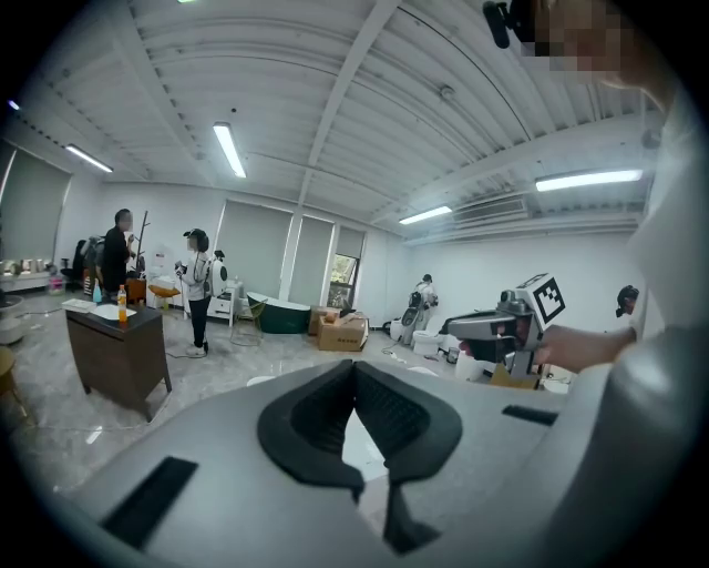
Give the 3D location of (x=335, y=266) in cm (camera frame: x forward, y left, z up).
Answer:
(431.9, 48.2, 35.0)

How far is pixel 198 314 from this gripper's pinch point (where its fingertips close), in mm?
2397

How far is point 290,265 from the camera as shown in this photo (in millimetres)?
3788

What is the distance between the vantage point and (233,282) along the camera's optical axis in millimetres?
3100

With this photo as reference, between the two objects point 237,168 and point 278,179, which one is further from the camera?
point 278,179

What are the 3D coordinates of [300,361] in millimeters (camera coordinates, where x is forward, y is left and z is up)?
(2280, 784, -1203)

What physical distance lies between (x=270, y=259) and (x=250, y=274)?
1.910ft

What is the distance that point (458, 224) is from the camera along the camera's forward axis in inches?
118.34

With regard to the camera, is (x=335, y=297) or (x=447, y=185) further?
(x=335, y=297)

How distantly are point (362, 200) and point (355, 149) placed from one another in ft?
5.007

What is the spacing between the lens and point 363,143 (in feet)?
5.745

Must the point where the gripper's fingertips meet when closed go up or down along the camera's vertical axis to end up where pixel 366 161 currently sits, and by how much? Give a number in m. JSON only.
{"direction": "up", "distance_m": 1.766}

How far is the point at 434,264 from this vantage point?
4098 millimetres

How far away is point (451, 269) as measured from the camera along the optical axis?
3.638m

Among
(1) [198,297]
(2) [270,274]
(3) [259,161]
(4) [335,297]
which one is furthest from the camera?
(4) [335,297]

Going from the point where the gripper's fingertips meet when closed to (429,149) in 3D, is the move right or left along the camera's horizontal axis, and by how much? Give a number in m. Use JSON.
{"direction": "right", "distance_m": 0.907}

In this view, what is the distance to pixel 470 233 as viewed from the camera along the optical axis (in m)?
2.826

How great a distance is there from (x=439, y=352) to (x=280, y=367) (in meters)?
3.248

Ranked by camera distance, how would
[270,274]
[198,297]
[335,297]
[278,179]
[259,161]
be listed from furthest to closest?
[335,297]
[270,274]
[278,179]
[259,161]
[198,297]

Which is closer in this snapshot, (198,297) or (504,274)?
(198,297)

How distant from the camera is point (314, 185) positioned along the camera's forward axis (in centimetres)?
302.1

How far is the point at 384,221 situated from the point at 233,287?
12.447 feet

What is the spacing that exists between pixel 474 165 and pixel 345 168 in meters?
1.836

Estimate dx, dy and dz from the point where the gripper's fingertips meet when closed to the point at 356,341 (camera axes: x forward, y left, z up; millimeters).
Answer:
(2802, -38, -1049)

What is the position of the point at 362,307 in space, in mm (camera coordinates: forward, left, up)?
(4529, -252, -760)

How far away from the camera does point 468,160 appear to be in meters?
1.575

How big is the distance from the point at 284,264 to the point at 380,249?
8.456 ft
